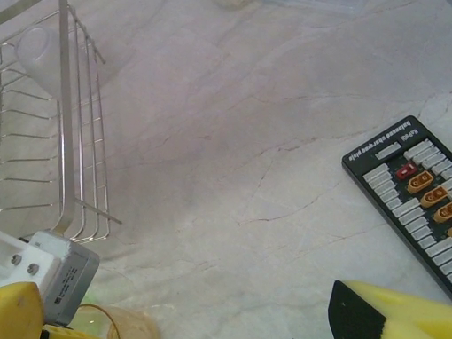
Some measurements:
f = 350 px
Fingertips to the black connector board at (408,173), what's the distance, in millimeters? Return JSON. Answer: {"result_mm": 260}
In this picture, how far from the camera is the dish rack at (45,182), in millimeters? Return JSON. Answer: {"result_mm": 465}
Give the lateral move that would center the gripper on the dish rack. [millimeters] Return JSON. Count left as positive. Answer: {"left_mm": 183}
